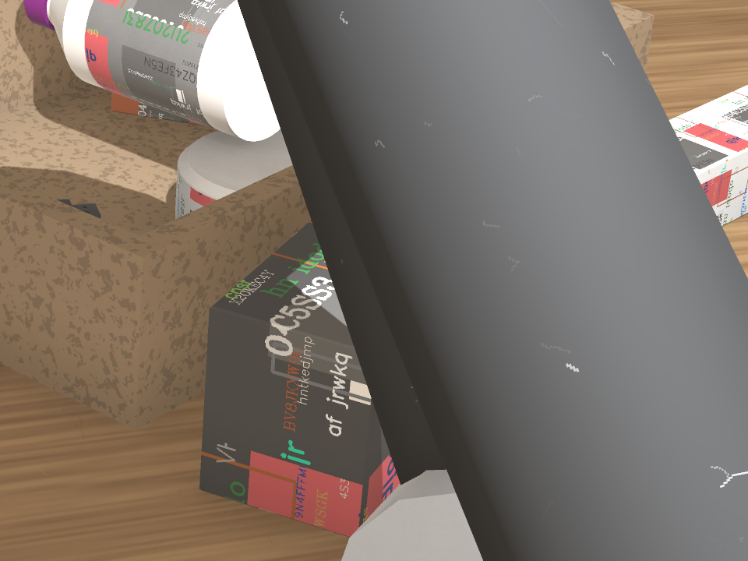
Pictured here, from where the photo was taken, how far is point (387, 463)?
0.81 meters

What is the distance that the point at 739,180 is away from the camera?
3.493 ft

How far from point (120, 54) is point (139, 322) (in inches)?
8.42

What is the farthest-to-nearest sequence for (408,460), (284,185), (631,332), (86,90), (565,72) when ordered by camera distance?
(86,90) > (284,185) > (408,460) > (565,72) > (631,332)

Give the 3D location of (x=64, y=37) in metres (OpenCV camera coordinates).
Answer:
(-0.144, -0.113, 1.033)

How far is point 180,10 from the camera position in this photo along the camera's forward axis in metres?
1.00

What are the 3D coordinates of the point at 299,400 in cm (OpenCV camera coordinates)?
(-2.6, 4.3, 79.1)

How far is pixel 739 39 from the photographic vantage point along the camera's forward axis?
4.270 feet

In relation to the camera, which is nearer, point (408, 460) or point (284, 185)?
point (408, 460)

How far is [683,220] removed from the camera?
1.458 ft

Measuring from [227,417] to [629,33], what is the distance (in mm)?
376

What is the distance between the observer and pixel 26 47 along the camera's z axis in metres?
1.11

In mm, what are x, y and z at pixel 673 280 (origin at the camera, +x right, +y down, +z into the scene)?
(58, 0, 433)

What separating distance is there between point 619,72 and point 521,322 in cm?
6.5

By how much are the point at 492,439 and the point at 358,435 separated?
1.166ft

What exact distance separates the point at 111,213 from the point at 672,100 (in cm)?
34.5

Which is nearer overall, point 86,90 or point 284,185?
point 284,185

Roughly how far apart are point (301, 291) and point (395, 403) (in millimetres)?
217

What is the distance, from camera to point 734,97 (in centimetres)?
111.7

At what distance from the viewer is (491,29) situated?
45.9 centimetres

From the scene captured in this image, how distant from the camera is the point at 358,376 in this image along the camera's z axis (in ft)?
2.55

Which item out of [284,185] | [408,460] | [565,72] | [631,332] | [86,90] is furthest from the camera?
[86,90]
